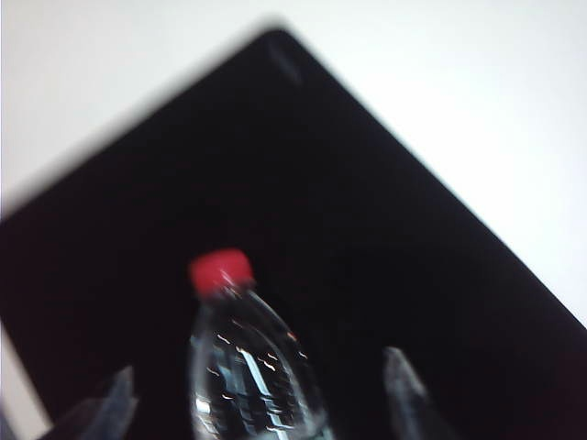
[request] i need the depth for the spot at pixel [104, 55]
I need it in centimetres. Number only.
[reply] 32.3
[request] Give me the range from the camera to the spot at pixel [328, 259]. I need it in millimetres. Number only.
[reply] 255
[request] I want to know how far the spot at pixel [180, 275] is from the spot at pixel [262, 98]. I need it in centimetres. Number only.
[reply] 13.2
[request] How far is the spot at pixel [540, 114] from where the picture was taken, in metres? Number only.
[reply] 0.267
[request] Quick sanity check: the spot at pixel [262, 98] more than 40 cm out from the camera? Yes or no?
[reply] No
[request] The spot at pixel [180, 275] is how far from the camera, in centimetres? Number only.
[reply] 26.4
